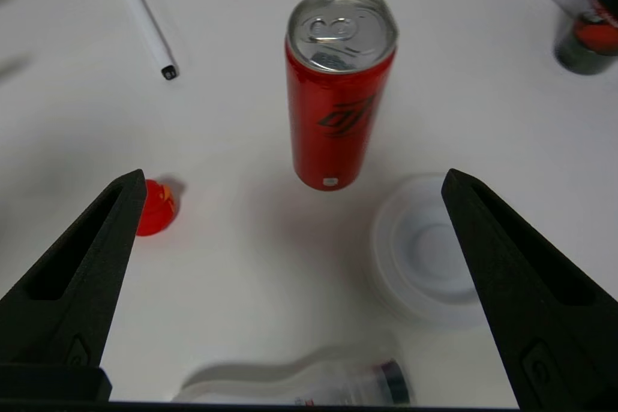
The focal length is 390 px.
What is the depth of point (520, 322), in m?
0.078
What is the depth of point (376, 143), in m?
0.334
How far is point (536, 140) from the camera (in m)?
0.326
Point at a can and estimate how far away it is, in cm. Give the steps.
Location: (339, 88)
Edge pixels: (287, 89), (383, 89)
Size in pixels = 383 - 287 = 96 px
Actual size ≈ 5.1 cm
Depth = focal length * actual size / size in pixels = 390 * 5.1 / 96 = 20.7 cm
